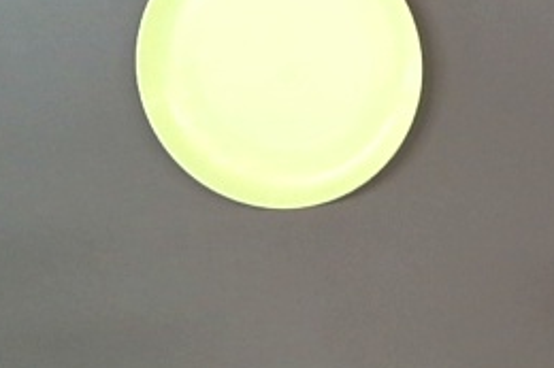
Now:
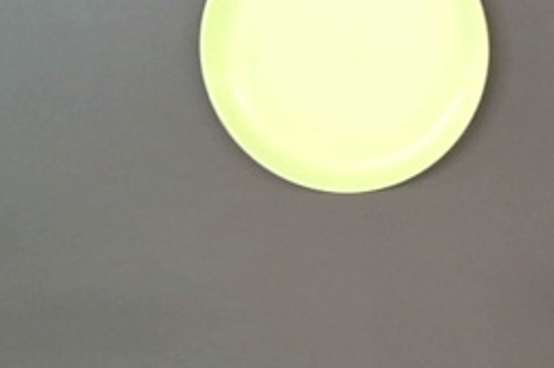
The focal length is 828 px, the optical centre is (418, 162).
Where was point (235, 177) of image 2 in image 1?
[180, 199]
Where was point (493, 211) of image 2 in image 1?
[438, 220]
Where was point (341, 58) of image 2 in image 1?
[278, 75]
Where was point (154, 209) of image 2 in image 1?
[101, 234]
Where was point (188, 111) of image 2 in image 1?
[129, 135]
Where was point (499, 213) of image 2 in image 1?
[445, 222]
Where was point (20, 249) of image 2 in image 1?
out of view
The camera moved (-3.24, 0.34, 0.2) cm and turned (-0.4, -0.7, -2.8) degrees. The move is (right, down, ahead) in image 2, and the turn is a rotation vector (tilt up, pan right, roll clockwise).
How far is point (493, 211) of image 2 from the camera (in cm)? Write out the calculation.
Match in image 1: (438, 220)
Lens distortion: small
Corrected for the turn = (438, 220) rotated by (0.4, 0.7, 2.8) degrees = (445, 215)
Shift in x = 445 - 493 = -48 px
Pixels from centre = 445 - 418 = 27 px
Depth = (focal length * move right - pixels from centre * move ahead) / shift = (828 * (-3.24) - 27 * 0.2) / (-48) = (-2682.72 - 5.4) / (-48) = -2688.12 / (-48) = 56.0 cm
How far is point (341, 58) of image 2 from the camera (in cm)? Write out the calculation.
Match in image 1: (278, 75)
Lens distortion: small
Corrected for the turn = (278, 75) rotated by (0.4, 0.7, 2.8) degrees = (293, 63)
Shift in x = 293 - 341 = -48 px
Pixels from centre = 293 - 418 = -125 px
Depth = (focal length * move right - pixels from centre * move ahead) / shift = (828 * (-3.24) - (-125) * 0.2) / (-48) = (-2682.72 - (-25)) / (-48) = -2657.72 / (-48) = 55.4 cm
